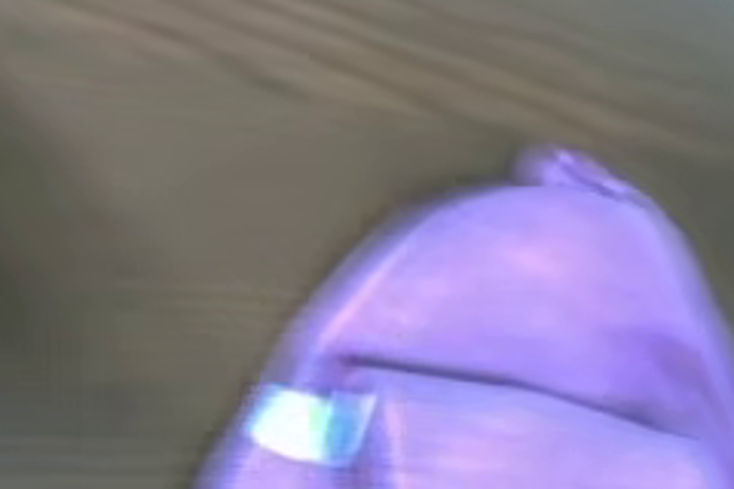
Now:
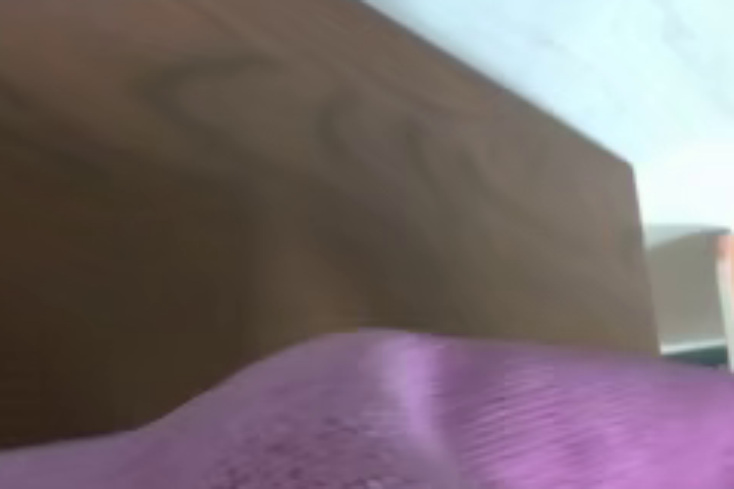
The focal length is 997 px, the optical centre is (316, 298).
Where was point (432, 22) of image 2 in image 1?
out of view
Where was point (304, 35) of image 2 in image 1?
out of view
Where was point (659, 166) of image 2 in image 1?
out of view
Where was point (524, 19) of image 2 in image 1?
out of view
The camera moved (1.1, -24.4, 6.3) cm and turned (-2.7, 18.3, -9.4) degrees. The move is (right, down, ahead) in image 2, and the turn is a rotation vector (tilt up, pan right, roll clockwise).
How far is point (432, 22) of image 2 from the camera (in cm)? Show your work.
Same point in image 1: out of view, so can't triangulate
Depth ≈ 66.9 cm
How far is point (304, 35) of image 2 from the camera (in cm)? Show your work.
Same point in image 1: out of view, so can't triangulate
Depth ≈ 55.6 cm
